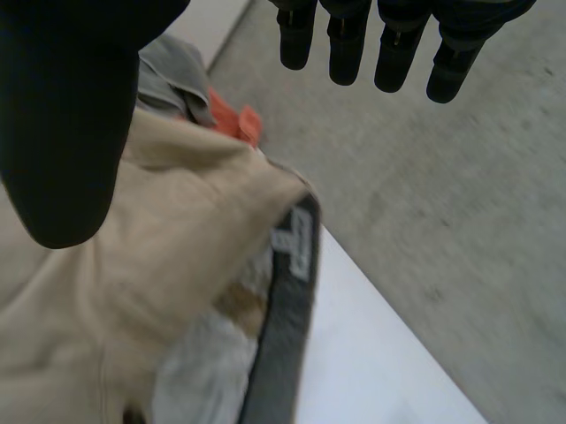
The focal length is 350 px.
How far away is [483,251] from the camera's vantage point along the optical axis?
54.1 cm

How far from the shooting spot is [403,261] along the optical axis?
61.2 cm

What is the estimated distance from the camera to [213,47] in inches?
35.50

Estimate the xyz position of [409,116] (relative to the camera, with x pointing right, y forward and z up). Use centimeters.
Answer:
(23.2, 62.3, 16.7)

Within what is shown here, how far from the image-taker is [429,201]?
0.59 metres

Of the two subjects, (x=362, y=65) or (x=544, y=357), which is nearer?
(x=544, y=357)

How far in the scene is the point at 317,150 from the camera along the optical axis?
73.3cm

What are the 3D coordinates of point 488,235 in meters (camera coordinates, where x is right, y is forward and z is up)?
(0.325, 0.538, -0.041)

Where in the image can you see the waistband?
(292, 301)

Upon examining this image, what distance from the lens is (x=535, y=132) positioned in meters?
0.51

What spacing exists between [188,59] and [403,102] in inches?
15.33

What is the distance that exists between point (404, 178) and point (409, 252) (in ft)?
0.43

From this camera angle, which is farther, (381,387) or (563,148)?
(563,148)

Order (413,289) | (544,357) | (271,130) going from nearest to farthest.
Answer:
(544,357) < (413,289) < (271,130)

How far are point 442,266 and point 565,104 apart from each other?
292 millimetres

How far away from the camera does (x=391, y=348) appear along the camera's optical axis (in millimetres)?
497

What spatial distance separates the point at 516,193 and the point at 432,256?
0.516 feet

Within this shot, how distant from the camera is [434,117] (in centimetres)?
59.7
